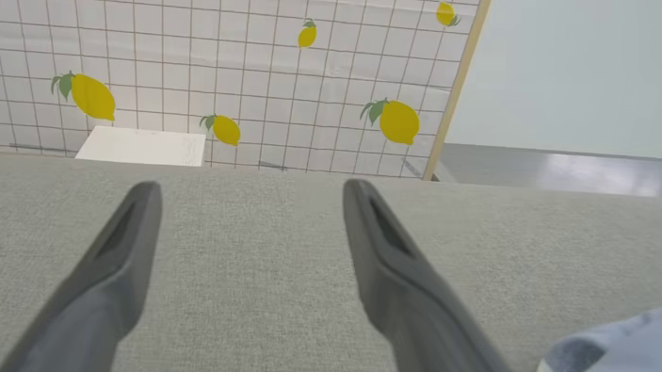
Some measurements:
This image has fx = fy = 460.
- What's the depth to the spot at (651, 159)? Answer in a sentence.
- The spot at (651, 159) sits 134 cm from the camera.
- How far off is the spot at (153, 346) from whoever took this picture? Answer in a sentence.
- The camera is separated from the spot at (153, 346) by 21 cm.
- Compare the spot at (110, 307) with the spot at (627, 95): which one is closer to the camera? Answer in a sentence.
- Out of the spot at (110, 307) and the spot at (627, 95), closest to the camera is the spot at (110, 307).
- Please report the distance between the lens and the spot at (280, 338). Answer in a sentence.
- From the lens, the spot at (280, 338) is about 24 cm away.
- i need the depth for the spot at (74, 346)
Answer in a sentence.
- The camera sees the spot at (74, 346) at a depth of 6 cm.
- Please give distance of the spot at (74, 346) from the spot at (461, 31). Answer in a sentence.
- As the crow flies, the spot at (74, 346) to the spot at (461, 31) is 88 cm.
